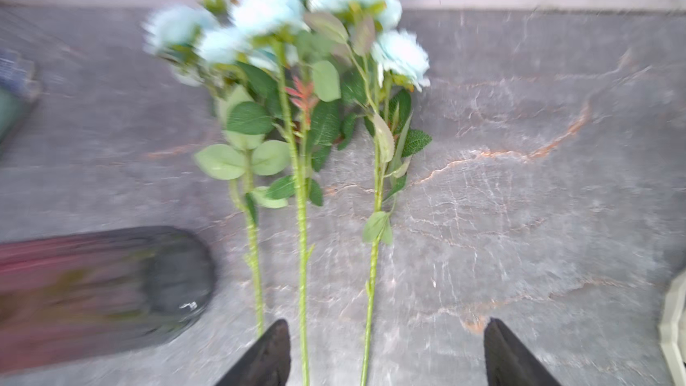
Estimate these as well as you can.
Once the picture is given a quarter turn to the right, is the frilled pale-blue carnation at (398, 53) positioned higher or lower than the blue carnation at (172, 25)?

lower

If the blue carnation at (172, 25) and the frilled pale-blue carnation at (398, 53) swapped places, which one would move rightward in the picture, the blue carnation at (172, 25) or the frilled pale-blue carnation at (398, 53)?

the blue carnation

